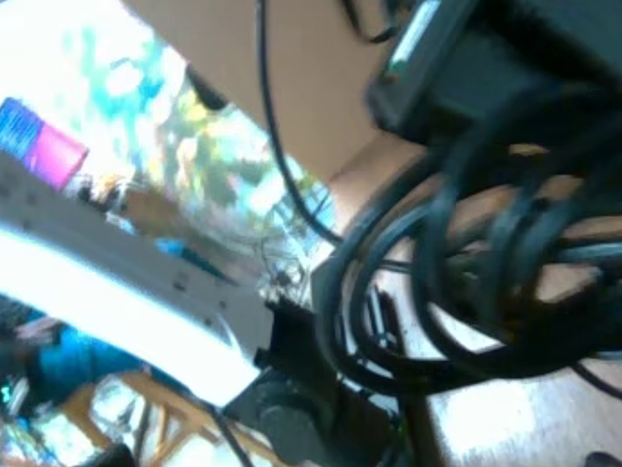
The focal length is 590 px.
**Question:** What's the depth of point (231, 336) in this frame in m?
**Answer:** ~0.364 metres

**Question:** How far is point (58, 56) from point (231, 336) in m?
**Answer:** ~2.236 metres

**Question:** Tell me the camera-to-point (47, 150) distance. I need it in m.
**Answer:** ~2.253 metres

